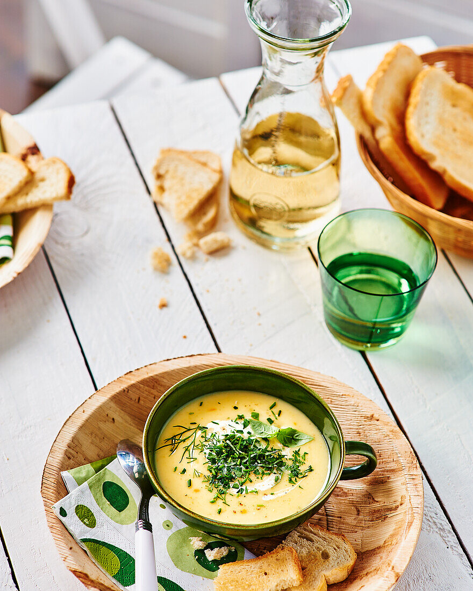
farthest of the green drinking glass located at x=373, y=275 and the green ceramic soup bowl located at x=271, y=388	The green drinking glass.
the creamy potato soup located at x=242, y=458 depth	59.5 cm.
pixel x=52, y=244 distance to camera	79.8 cm.
